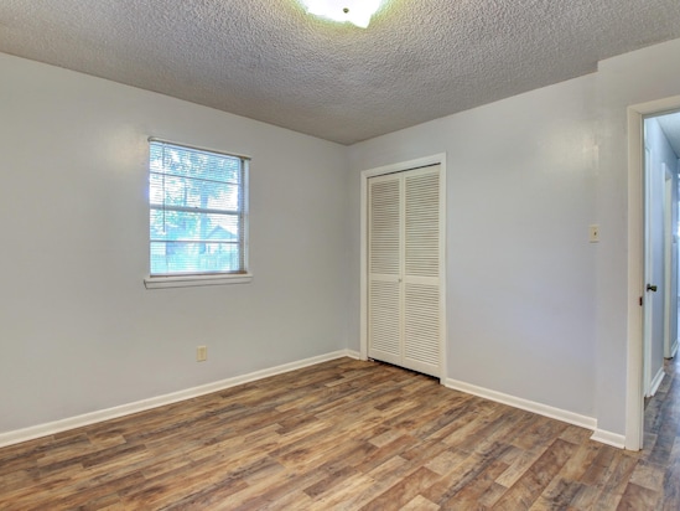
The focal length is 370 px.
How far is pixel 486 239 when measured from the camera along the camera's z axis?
121 inches

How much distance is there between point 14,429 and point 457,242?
3.42 meters

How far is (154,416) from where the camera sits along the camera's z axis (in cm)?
280

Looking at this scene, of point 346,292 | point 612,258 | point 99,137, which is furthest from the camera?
point 346,292

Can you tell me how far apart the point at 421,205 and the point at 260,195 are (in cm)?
155

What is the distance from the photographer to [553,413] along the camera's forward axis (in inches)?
105

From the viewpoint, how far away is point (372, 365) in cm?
398

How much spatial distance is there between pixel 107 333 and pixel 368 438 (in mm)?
1988

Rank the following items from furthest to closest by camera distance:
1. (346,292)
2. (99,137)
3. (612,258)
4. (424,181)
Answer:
1. (346,292)
2. (424,181)
3. (99,137)
4. (612,258)

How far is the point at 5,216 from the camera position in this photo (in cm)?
241

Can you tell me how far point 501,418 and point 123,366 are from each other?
9.18 ft

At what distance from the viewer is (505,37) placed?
6.84 ft

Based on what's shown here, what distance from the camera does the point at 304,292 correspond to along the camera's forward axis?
395cm

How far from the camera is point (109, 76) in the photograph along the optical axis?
2.69 metres

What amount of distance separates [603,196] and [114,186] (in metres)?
3.36

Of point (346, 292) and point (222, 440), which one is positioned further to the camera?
point (346, 292)

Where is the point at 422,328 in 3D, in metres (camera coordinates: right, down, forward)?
(0.82, 0.71, 3.62)

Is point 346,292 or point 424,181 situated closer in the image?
point 424,181

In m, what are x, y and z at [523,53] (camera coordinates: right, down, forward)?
(1.13, -1.23, 2.25)

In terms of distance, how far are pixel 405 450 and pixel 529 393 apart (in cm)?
119

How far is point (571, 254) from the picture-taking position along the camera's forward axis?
101 inches

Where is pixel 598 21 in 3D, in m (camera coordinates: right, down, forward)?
(1.36, -1.23, 1.91)

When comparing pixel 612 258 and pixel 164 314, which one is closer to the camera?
pixel 612 258
